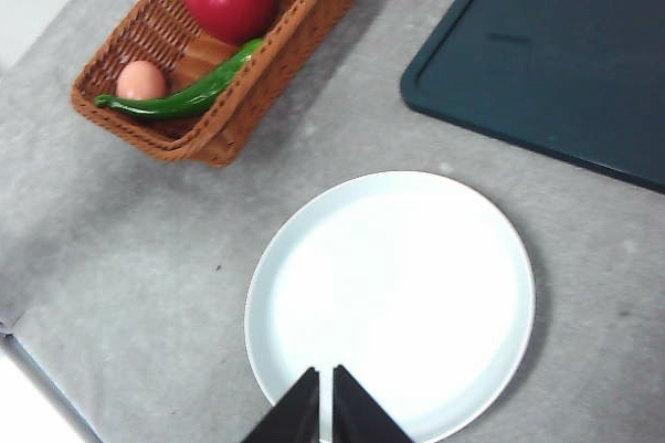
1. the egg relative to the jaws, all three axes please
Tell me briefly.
Shift 165 mm to the left, 63 mm up and 378 mm forward.
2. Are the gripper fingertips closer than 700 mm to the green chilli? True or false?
true
